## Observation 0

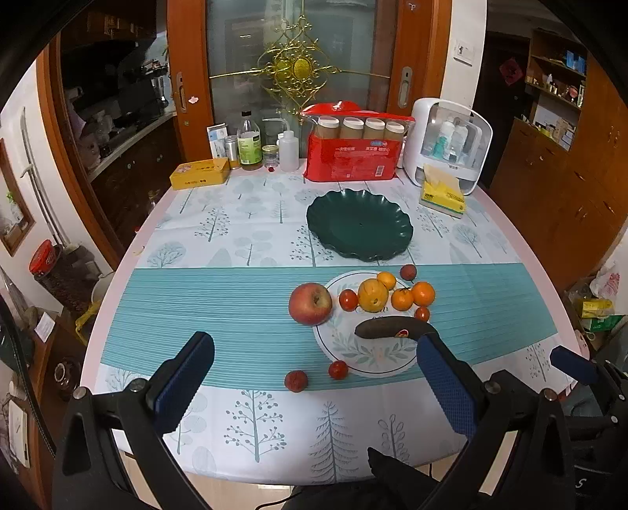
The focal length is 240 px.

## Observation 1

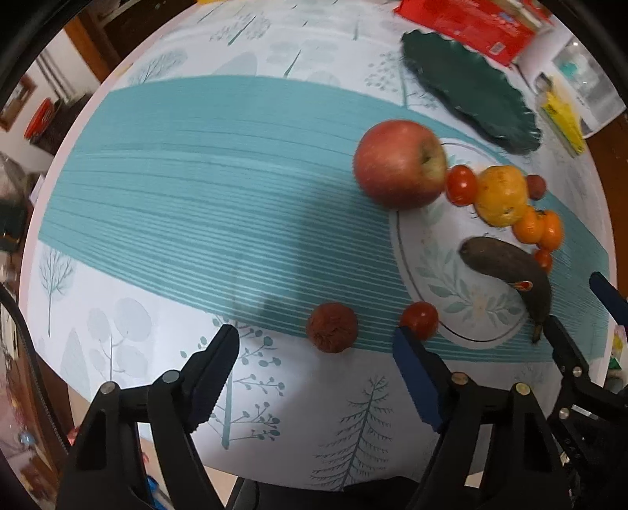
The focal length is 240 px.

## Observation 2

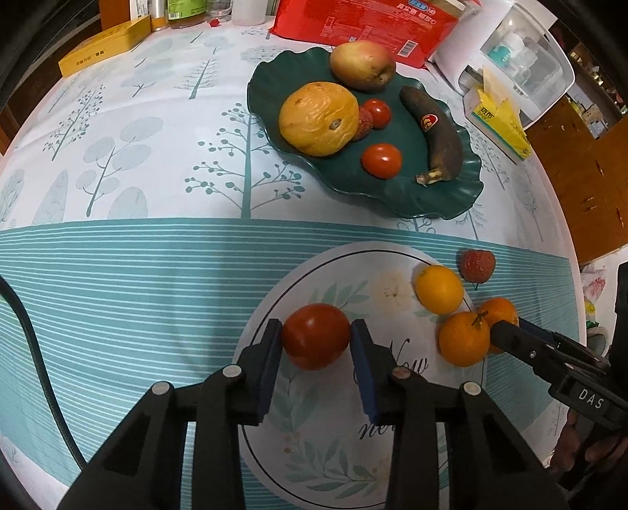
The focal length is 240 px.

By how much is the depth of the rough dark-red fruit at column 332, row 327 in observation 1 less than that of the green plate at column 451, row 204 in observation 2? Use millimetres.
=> 35 mm
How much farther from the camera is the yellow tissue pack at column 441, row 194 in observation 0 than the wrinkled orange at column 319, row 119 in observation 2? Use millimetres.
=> 458 mm
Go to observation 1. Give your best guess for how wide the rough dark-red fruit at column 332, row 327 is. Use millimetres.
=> 32 mm
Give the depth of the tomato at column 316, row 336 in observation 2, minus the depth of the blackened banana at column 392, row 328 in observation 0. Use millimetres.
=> -243 mm
